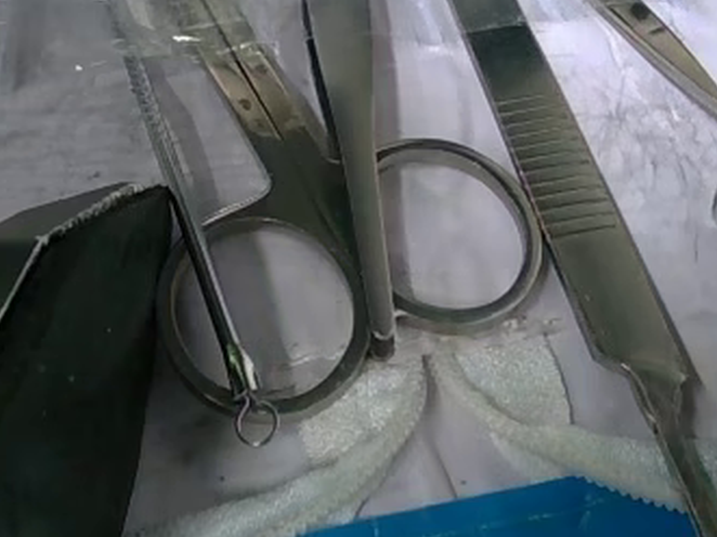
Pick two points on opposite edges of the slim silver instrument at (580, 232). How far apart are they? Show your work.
True size ≈ 1.0 cm
Edge pixels: (549, 247), (620, 214)
Size in pixels = √((620 - 549)² + (247 - 214)²) = 78 px
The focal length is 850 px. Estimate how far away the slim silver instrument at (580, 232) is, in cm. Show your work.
Distance = focal length · true size / size in pixels = 850 · 1.0 / 78 = 10.9 cm
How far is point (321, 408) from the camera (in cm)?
9.3
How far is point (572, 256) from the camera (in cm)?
10.7
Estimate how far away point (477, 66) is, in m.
0.128
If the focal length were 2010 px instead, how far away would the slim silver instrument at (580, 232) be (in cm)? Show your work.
Distance = focal length · true size / size in pixels = 2010 · 1.0 / 78 = 25.8 cm
